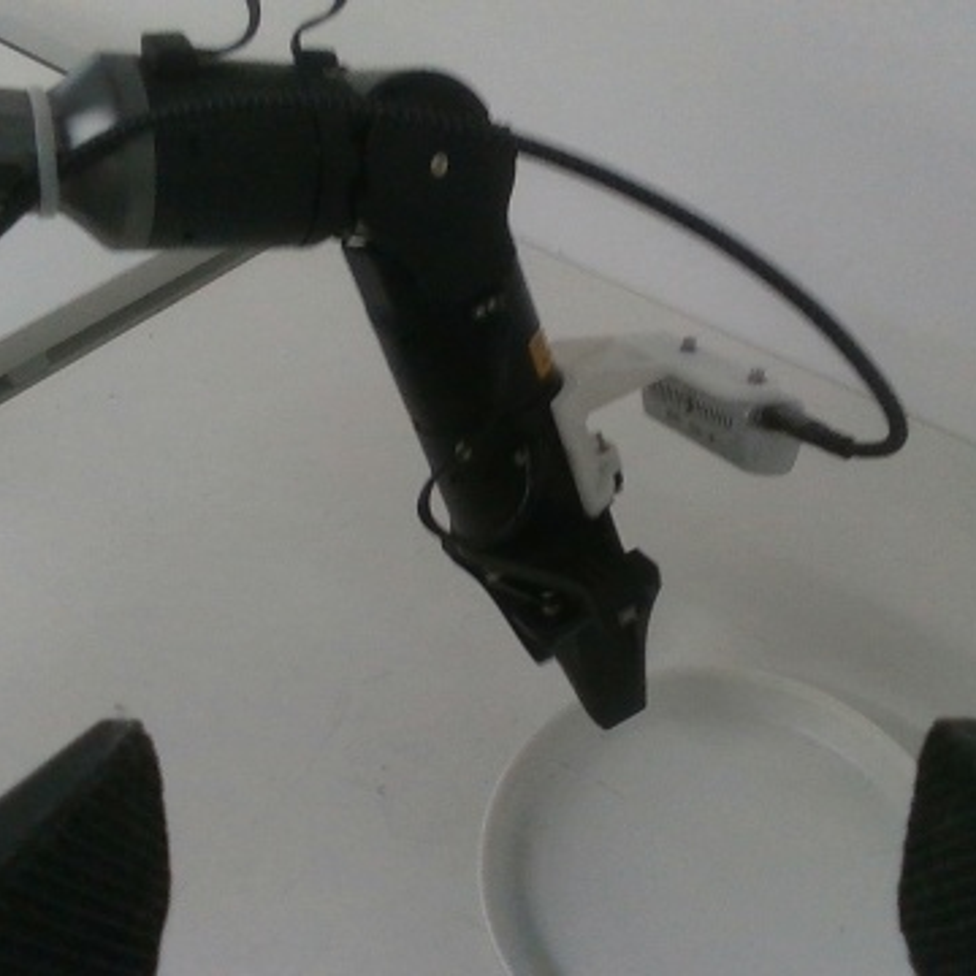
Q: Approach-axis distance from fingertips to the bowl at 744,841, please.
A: 32.3 centimetres
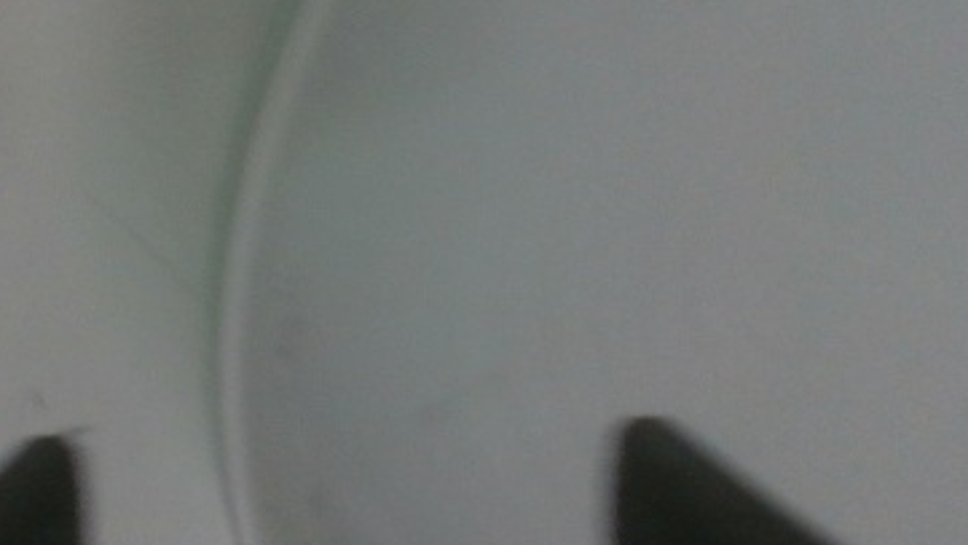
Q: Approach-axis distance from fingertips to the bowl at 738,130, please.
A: 6.6 centimetres
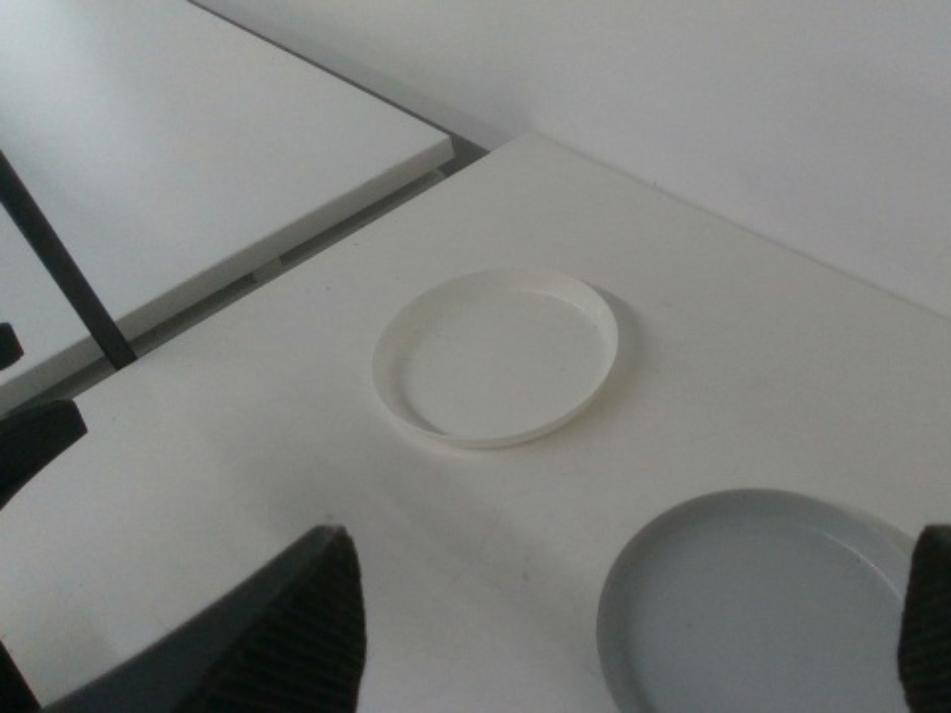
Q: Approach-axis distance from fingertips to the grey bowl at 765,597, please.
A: 33.5 centimetres
